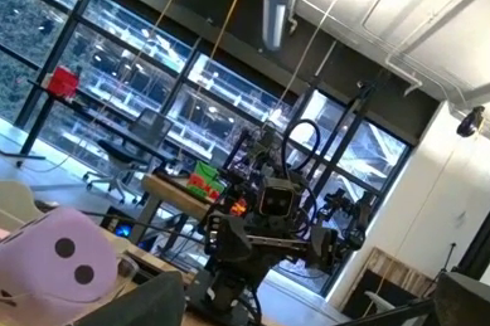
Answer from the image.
### Robot self-check: advance 8 centimeters in gripper direction; still short of the purple die seen at (48, 267)? Return a boolean.
true

### sideways move needed to align with the purple die seen at (48, 267) (cm)? Leave out the unit. Use signs: + is right.
-19.4

